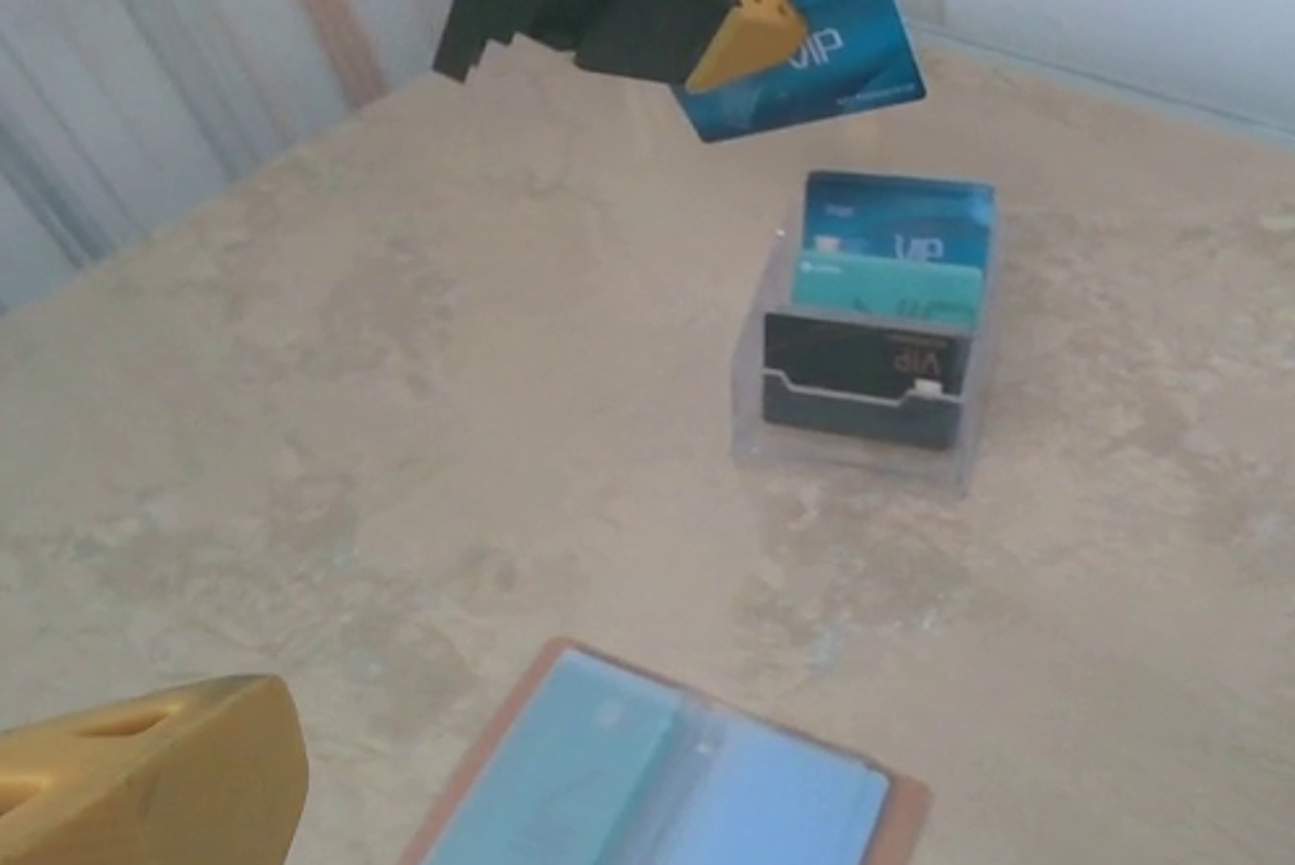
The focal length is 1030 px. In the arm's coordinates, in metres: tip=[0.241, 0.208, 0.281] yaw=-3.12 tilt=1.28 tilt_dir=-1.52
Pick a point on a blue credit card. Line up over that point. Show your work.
Blue credit card: pixel (808, 55)
Where the gripper would land: below the image
Error right in the image ≈ -0.010 m
Error up in the image ≈ 0.265 m
Image right, in the arm's axes = (cos(yaw), sin(yaw)) = (cos(-3.12), sin(-3.12)) = (-1.000, -0.022)
Image up, in the arm's axes = (-sin(yaw), cos(yaw)) = (0.022, -1.000)
Move = error right × image right + error up × image up = -0.010 × (-1.000, -0.022) + 0.265 × (0.022, -1.000) = (0.016, -0.265) m
Target = tip + move = (0.241, 0.208) + (0.016, -0.265) = (0.257, -0.057) m
Length of the move = √(0.016² + (-0.265)²) = 0.265 m
Lined up before moving (within 0.02 m)? 0.265 ≥ 0.02, so no
